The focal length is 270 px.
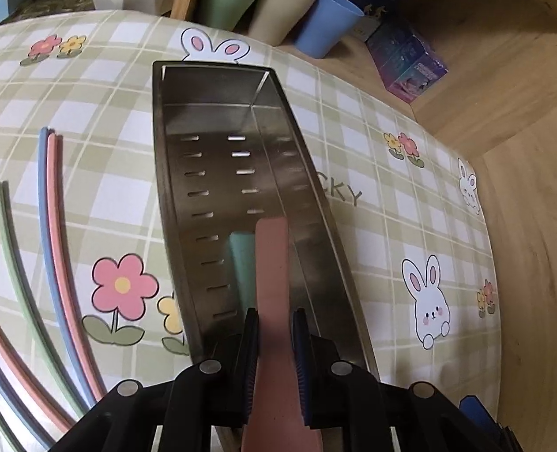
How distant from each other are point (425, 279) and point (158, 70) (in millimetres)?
302

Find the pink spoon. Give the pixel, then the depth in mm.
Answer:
(272, 262), 127 mm

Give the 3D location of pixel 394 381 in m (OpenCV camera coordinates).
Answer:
(0.099, 0.130, 0.188)

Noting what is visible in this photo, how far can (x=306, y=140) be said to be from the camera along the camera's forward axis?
9.52 inches

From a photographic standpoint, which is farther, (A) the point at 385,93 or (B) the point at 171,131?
(A) the point at 385,93

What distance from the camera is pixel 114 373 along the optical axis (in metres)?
0.115

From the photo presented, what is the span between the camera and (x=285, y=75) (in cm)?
26.7

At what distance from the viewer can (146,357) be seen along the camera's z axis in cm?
12.6

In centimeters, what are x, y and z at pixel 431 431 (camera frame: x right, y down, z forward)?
(4.0, 5.2, 4.7)

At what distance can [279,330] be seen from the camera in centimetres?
11.3

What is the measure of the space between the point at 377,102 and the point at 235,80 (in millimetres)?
236

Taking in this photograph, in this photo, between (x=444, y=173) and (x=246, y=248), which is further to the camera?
(x=444, y=173)

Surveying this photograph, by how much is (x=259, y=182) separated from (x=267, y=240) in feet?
0.255

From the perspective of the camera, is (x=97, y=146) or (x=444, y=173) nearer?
(x=97, y=146)

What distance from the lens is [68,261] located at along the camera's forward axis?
12.5cm

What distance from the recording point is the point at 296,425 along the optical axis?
97 millimetres

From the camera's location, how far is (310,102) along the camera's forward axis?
0.269 m

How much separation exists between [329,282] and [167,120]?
0.550ft
